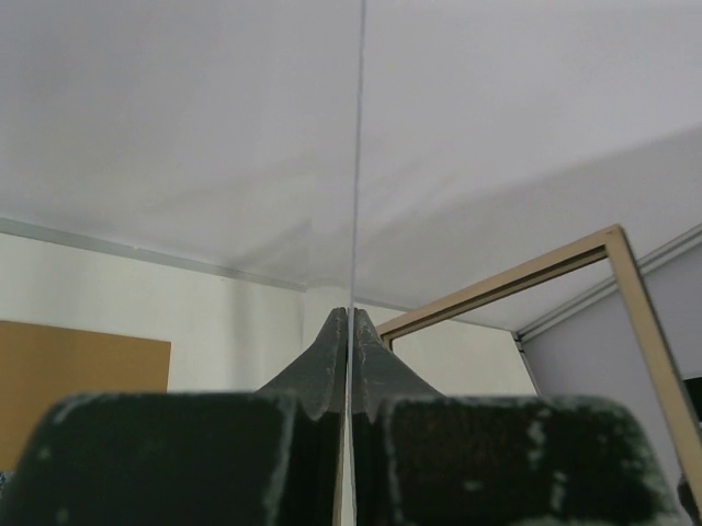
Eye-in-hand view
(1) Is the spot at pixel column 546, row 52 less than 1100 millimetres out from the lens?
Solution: yes
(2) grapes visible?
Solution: no
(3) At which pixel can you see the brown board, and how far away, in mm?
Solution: column 77, row 373, 473 millimetres
